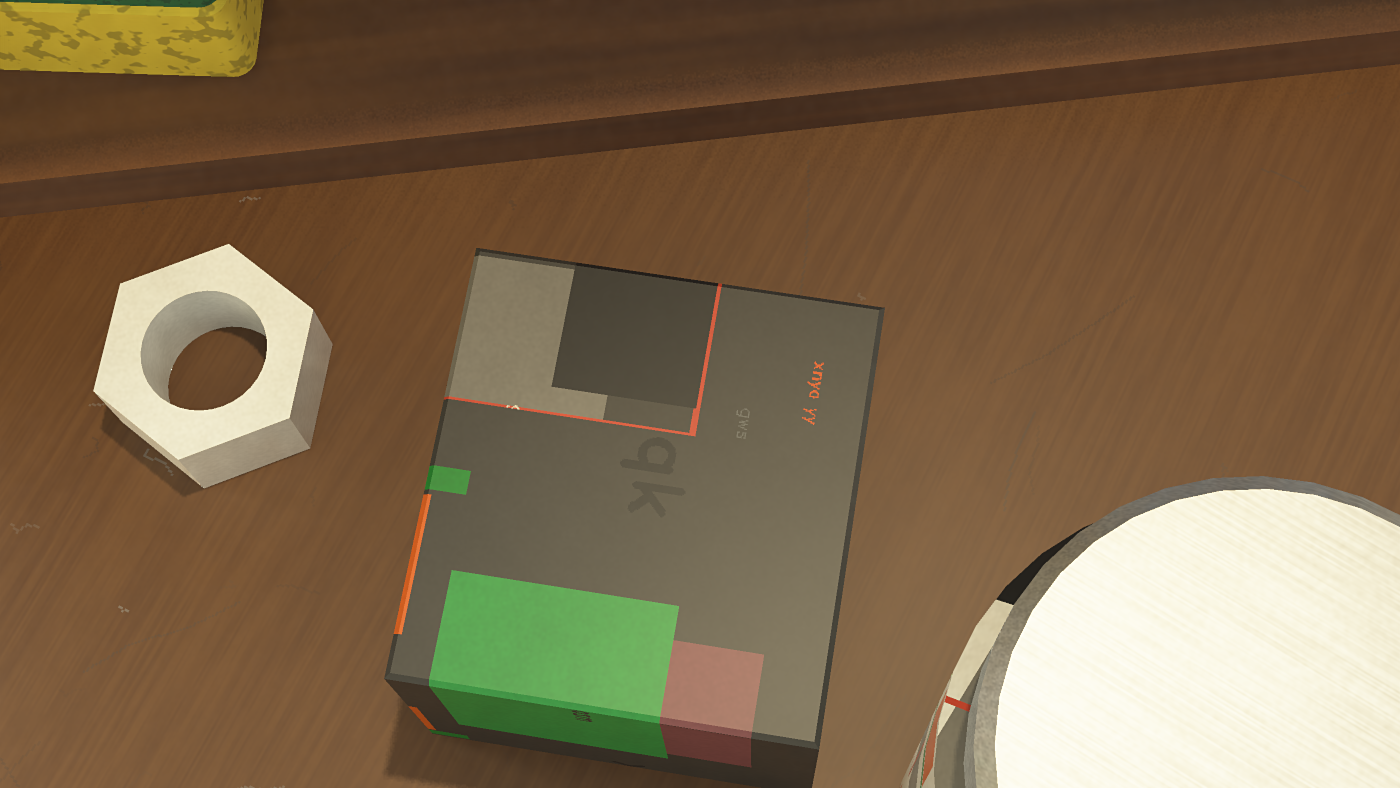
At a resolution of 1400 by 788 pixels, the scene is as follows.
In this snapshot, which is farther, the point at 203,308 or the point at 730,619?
the point at 203,308

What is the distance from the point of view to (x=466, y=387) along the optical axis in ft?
1.005

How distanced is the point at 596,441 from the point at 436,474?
23 mm

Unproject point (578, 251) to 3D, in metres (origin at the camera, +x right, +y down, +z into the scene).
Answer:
(-0.021, -0.024, 0.365)

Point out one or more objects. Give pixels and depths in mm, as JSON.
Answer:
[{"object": "nut", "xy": [188, 314], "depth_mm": 353}]

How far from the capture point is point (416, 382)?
35.8cm

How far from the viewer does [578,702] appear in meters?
0.292

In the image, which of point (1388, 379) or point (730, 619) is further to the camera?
point (1388, 379)

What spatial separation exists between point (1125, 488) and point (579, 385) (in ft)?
0.323

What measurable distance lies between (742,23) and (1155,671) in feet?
0.564

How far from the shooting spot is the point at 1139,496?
0.349 metres

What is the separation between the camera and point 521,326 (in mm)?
309

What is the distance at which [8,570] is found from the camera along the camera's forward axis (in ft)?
1.147

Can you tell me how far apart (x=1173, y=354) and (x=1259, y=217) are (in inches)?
1.16

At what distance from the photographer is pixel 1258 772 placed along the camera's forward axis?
0.220 meters

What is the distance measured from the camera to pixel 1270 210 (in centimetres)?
36.4

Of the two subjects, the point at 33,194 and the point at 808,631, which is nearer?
the point at 808,631

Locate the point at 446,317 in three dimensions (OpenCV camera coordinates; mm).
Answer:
(-43, -13, 362)
